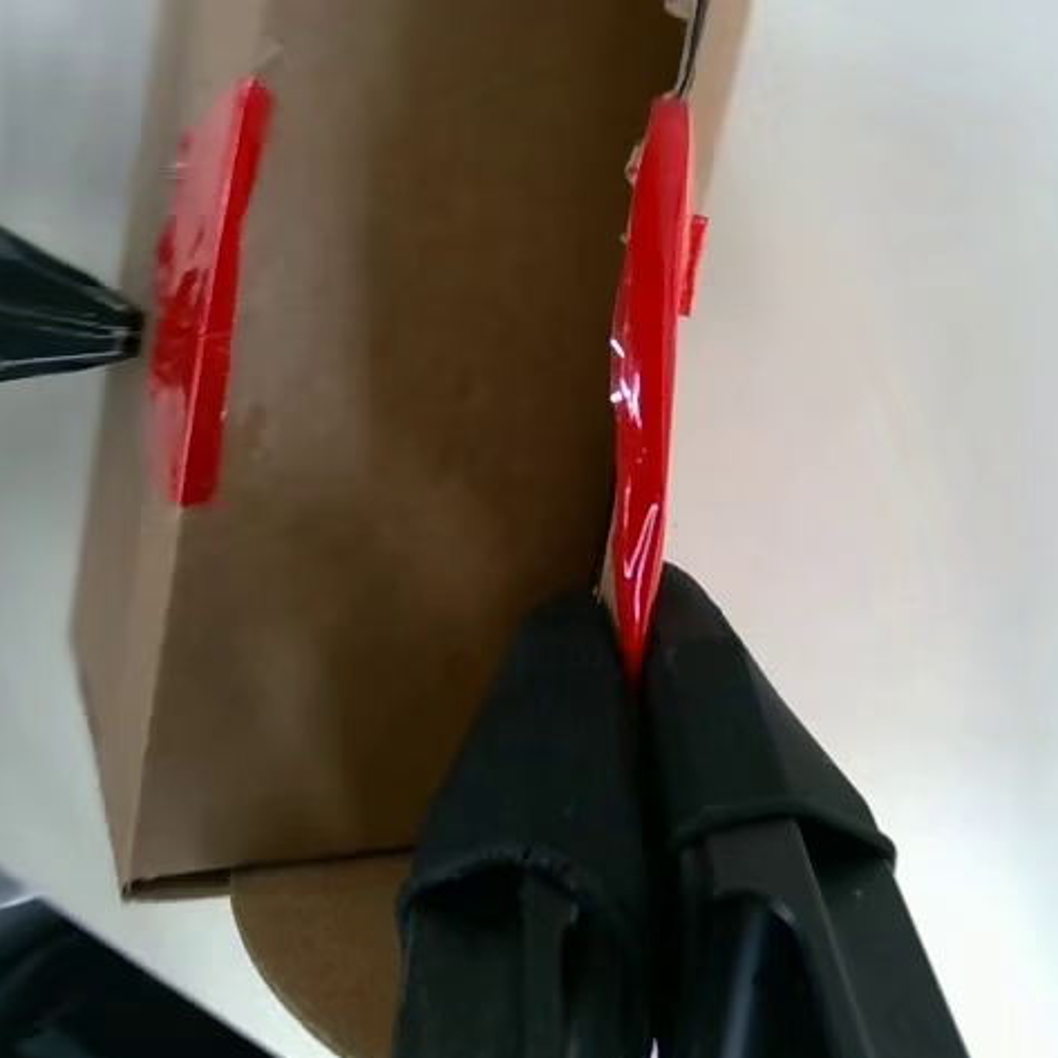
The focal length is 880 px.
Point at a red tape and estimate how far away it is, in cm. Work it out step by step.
Pixel: (640, 405)
Edges: (614, 617), (682, 96)
Apparent size = sqrt((682 - 614)^2 + (617 - 96)^2) = 525 px
Real size: about 4.6 cm
Distance from the camera = focal length * real size / apparent size = 880 * 4.6 / 525 = 7.7 cm
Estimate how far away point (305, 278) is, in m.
0.10
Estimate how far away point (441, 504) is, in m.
0.10
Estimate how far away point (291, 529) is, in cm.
10.0
